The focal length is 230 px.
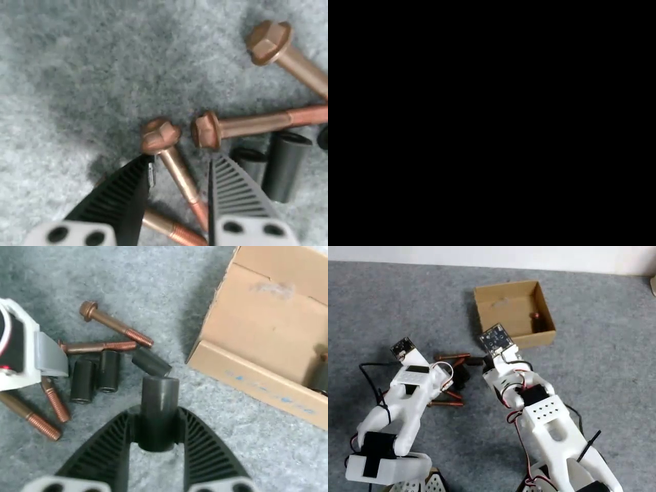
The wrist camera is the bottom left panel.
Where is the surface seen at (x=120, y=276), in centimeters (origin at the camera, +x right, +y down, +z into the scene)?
(-5.4, -10.0, 25.0)

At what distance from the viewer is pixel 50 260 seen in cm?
24.4

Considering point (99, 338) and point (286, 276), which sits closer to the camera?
point (99, 338)

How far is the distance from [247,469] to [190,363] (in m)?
0.11

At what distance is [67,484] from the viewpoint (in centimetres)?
6.9

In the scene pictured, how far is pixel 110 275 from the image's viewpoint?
24.9 cm

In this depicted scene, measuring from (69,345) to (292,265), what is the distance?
0.24 m

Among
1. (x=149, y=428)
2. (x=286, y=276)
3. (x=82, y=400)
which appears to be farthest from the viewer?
(x=286, y=276)

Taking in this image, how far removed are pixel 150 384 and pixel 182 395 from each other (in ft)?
0.36

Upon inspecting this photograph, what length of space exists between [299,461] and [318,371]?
0.09 metres

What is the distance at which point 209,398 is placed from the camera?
0.22m

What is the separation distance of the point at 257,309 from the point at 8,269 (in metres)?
0.27

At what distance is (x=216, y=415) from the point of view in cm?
21.4

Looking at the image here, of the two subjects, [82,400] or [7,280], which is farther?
[7,280]

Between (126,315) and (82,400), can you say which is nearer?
(82,400)

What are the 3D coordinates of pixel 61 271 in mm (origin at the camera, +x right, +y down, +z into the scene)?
(-113, -101, 241)

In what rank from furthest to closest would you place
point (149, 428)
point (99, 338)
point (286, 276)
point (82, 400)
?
point (286, 276) → point (99, 338) → point (82, 400) → point (149, 428)

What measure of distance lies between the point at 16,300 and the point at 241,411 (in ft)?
0.79

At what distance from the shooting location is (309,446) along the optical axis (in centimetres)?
21.7

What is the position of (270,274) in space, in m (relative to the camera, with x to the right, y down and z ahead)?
(0.117, -0.111, 0.270)

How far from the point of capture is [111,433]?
9.9 centimetres

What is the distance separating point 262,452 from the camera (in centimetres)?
20.9

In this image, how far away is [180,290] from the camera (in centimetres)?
25.6
